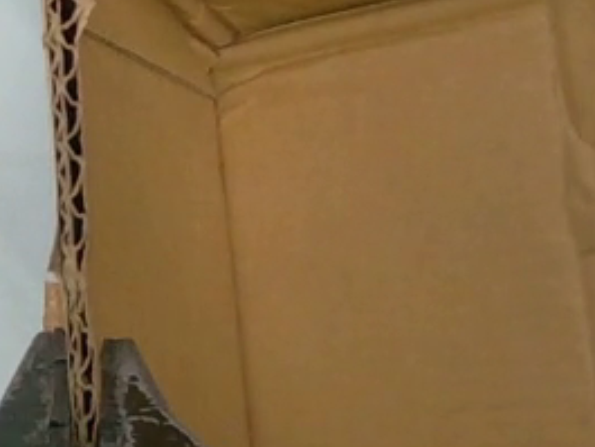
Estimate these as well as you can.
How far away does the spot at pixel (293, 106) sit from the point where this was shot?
32.9 centimetres.
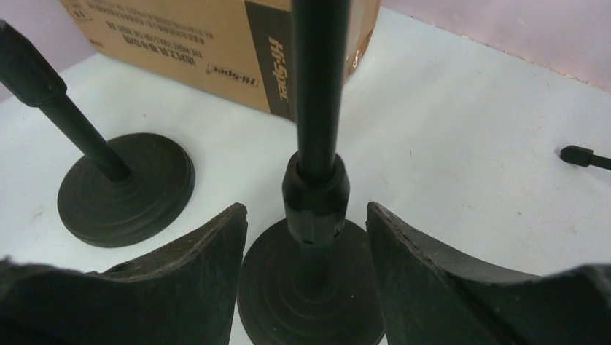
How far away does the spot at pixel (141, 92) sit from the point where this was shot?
34.5 centimetres.
